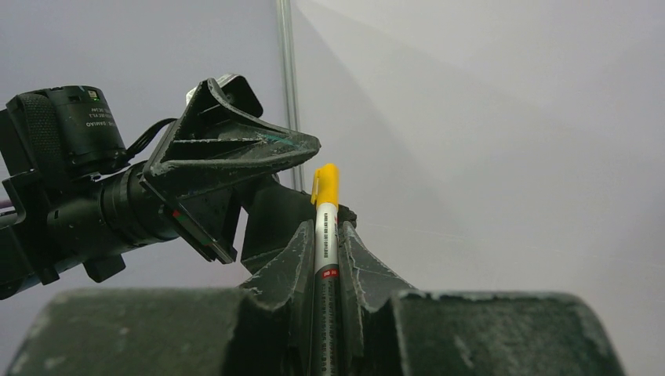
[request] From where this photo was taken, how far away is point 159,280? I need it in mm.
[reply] I'd estimate 762 millimetres.
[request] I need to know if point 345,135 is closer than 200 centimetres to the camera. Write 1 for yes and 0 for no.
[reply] 1
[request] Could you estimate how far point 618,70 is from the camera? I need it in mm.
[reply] Close to 553 millimetres.
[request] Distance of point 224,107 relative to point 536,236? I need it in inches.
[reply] Looks like 26.5 inches.
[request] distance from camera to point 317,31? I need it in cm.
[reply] 93.1 centimetres.
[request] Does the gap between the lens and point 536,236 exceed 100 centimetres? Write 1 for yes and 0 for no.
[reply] 0
